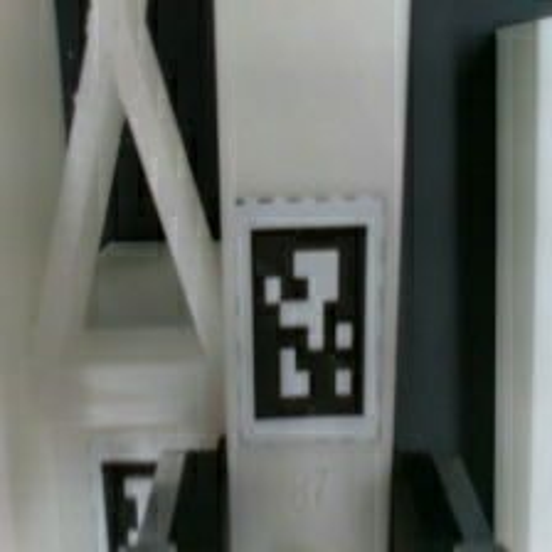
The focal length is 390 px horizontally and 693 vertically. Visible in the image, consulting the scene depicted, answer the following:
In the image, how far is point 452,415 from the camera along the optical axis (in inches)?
7.59

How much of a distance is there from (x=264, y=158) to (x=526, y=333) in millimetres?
139

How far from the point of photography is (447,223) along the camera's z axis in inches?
7.04

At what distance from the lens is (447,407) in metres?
0.192

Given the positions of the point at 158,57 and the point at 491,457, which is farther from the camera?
the point at 491,457

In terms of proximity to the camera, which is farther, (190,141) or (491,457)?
(491,457)

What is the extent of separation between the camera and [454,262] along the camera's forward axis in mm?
181

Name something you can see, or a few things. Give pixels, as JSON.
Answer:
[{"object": "black-and-white tag", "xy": [309, 321]}]

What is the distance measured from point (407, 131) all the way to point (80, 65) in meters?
0.144

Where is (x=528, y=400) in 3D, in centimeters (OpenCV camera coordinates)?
(10.3, 3.0, 16.2)

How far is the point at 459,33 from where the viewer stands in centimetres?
16.7

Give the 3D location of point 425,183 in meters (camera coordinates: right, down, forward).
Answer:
(0.066, -0.022, 0.176)

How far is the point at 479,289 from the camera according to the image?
0.183 meters

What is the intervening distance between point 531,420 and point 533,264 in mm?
38

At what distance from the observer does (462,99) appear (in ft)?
0.560

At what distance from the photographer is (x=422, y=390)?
0.627 feet

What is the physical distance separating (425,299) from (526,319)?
0.041m
